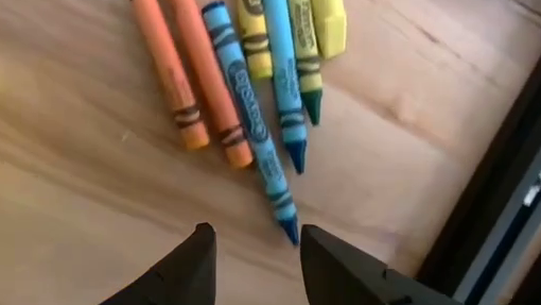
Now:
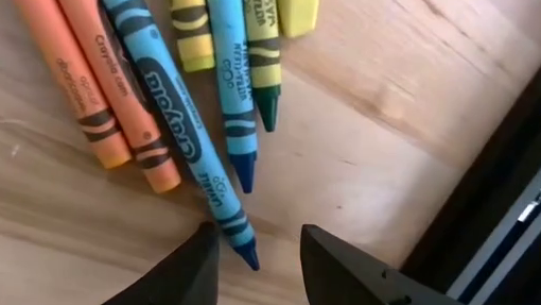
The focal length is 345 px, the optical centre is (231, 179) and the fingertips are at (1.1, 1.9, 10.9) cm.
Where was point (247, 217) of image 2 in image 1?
[293, 198]
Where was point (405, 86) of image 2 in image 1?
[416, 95]
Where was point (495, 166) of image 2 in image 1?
[498, 161]
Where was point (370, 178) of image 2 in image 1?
[395, 170]
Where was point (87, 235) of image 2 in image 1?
[166, 206]
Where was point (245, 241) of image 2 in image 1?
[289, 216]
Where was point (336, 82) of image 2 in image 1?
[363, 92]
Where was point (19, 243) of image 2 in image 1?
[107, 209]
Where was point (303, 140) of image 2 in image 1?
[339, 136]
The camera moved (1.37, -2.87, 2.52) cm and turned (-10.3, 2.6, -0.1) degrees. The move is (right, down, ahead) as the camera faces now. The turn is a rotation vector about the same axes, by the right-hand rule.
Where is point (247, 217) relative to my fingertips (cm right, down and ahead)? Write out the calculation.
In image 1: (293, 198)
Lens distortion: small
Corrected for the turn = (293, 198) rotated by (10.3, -2.6, 0.1) degrees = (277, 136)
Parallax in y = 136 - 217 = -81 px
Pixels from centre = 136 - 179 = -43 px
Depth = (focal length * move down - pixels from centre * move ahead) / parallax = (345 * (-2.87) - (-43) * 2.52) / (-81) = (-990.15 - (-108.36)) / (-81) = -881.79 / (-81) = 10.9 cm
Right of the camera = (x - centre x) * depth / focal length = (247 - 231) * 10.9 / 345 = 0.5 cm
Down from the camera = (y - centre y) * depth / focal length = (217 - 179) * 10.9 / 345 = 1.2 cm
From the fingertips = (right, down, depth) - fingertips = (0.5, 1.2, 10.9) - (1.1, 1.9, 10.9) = (-0.6, -0.7, 0.0) cm
Between the fingers? yes
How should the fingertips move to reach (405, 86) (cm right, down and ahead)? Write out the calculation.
In image 1: (416, 95)
Lens distortion: small
Corrected for the turn = (416, 95) rotated by (10.3, -2.6, 0.1) degrees = (407, 29)
Parallax in y = 29 - 86 = -57 px
Pixels from centre = 29 - 179 = -150 px
Depth = (focal length * move down - pixels from centre * move ahead) / parallax = (345 * (-2.87) - (-150) * 2.52) / (-57) = (-990.15 - (-378)) / (-57) = -612.15 / (-57) = 10.7 cm
Right of the camera = (x - centre x) * depth / focal length = (405 - 231) * 10.7 / 345 = 5.4 cm
Down from the camera = (y - centre y) * depth / focal length = (86 - 179) * 10.7 / 345 = -2.9 cm
From the fingertips = (right, down, depth) - fingertips = (5.4, -2.9, 10.7) - (1.1, 1.9, 10.9) = (4.3, -4.8, -0.2) cm
Between the fingers? no
